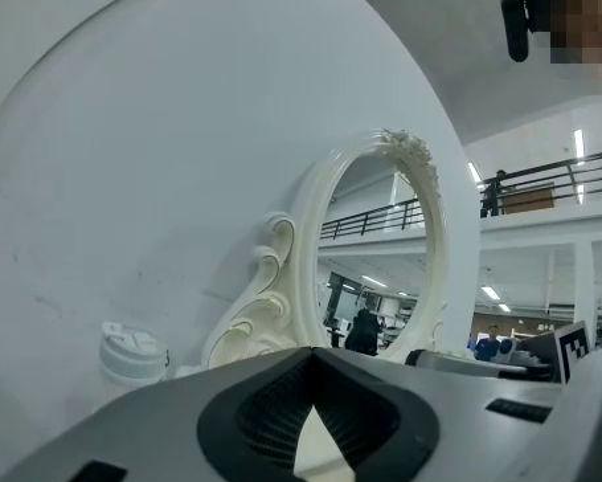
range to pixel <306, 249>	33 cm
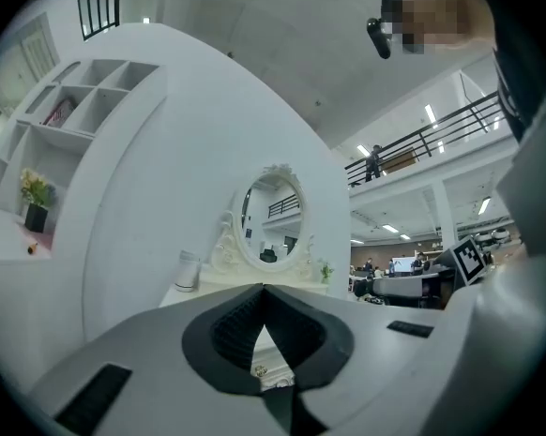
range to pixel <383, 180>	273 cm
